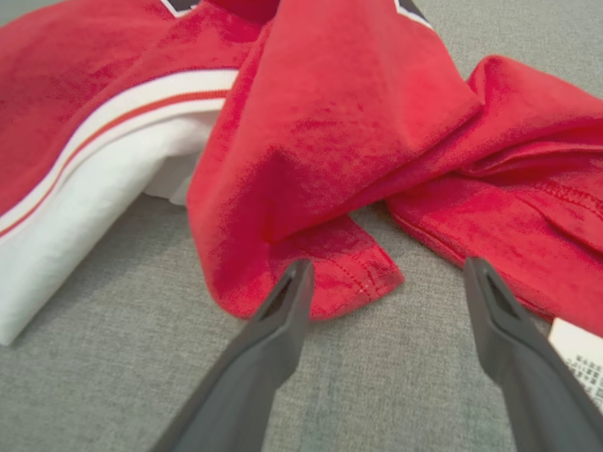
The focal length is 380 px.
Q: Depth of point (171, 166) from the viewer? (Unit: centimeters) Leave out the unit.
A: 16.8
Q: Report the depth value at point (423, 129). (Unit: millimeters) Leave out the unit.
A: 119
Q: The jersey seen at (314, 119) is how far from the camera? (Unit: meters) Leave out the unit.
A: 0.108
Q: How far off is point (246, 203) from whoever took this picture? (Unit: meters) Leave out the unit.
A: 0.112
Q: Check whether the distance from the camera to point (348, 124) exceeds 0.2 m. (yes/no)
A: no
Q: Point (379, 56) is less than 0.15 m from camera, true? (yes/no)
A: yes
